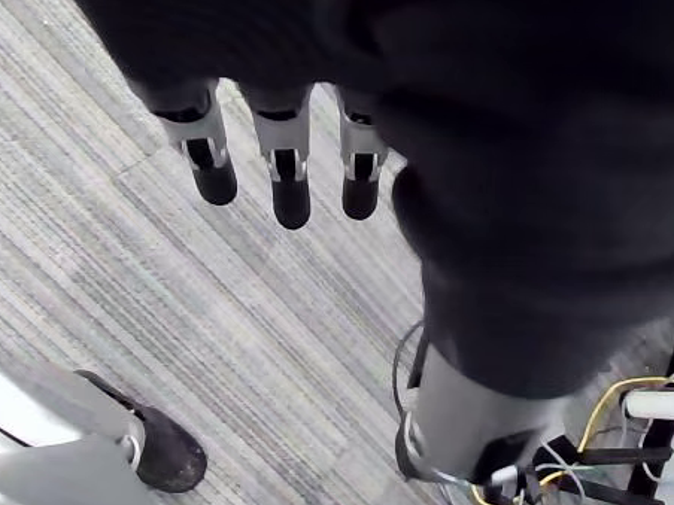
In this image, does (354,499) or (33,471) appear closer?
(33,471)

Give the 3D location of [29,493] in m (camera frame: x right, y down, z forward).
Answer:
(-0.090, 0.071, 0.132)

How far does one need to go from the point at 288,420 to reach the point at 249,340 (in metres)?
0.121

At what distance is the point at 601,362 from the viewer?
0.091m

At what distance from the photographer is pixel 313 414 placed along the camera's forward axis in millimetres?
618

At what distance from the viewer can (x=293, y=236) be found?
0.669 m

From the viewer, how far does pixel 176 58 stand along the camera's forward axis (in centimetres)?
8.1

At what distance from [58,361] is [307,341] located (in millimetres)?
299

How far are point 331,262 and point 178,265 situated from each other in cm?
22.1

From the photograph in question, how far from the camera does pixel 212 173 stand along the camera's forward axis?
15.4 centimetres

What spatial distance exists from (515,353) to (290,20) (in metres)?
0.072

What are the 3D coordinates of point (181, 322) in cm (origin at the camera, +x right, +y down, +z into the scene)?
(-19.6, 8.9, 57.2)

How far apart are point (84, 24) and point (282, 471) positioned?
25.07 inches

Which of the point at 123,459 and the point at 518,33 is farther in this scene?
the point at 123,459

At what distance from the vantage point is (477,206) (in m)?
0.071

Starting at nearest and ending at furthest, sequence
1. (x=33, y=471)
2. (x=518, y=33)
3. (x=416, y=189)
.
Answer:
(x=518, y=33) → (x=416, y=189) → (x=33, y=471)

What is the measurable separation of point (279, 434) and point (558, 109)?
60.4 centimetres

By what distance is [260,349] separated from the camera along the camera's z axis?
23.92 inches

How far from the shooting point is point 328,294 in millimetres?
672

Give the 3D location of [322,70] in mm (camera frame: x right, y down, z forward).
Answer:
(-2, -29, 75)

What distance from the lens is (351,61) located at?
2.68 inches

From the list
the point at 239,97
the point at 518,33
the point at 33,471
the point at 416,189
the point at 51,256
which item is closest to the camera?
the point at 518,33

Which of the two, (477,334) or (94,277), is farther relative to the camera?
(94,277)
